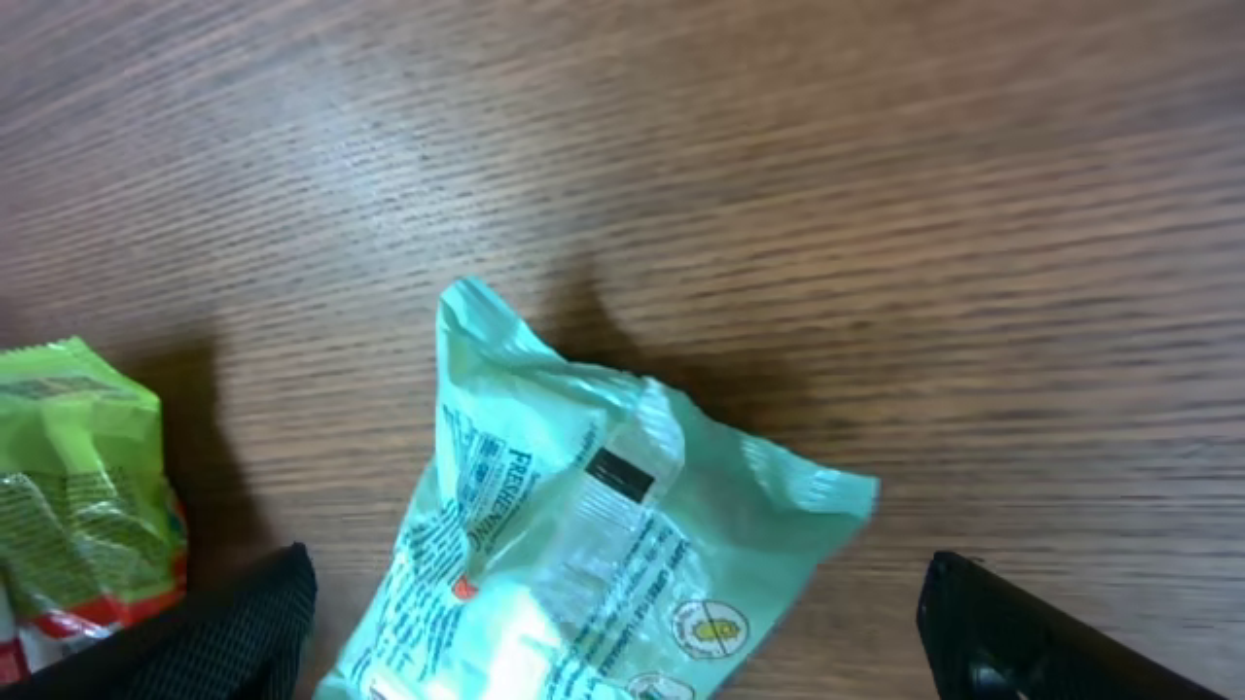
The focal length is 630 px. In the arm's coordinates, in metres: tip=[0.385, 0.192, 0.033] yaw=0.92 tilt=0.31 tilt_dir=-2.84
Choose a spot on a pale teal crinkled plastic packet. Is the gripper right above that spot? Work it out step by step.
Pale teal crinkled plastic packet: at (582, 545)
Where the gripper would land: (619, 570)
Error right in the image ≈ -0.006 m
Error up in the image ≈ 0.003 m
Image right, in the arm's axes = (cos(yaw), sin(yaw)) = (cos(0.92), sin(0.92)) = (0.606, 0.796)
Image up, in the arm's axes = (-sin(yaw), cos(yaw)) = (-0.796, 0.606)
Move = error right × image right + error up × image up = -0.006 × (0.606, 0.796) + 0.003 × (-0.796, 0.606) = (-0.006, -0.003) m
Target = tip + move = (0.385, 0.192) + (-0.006, -0.003) = (0.379, 0.189) m
Length of the move = √((-0.006)² + (-0.003)²) = 0.007 m
Lined up (within 0.02 m)? 0.007 < 0.02, so yes
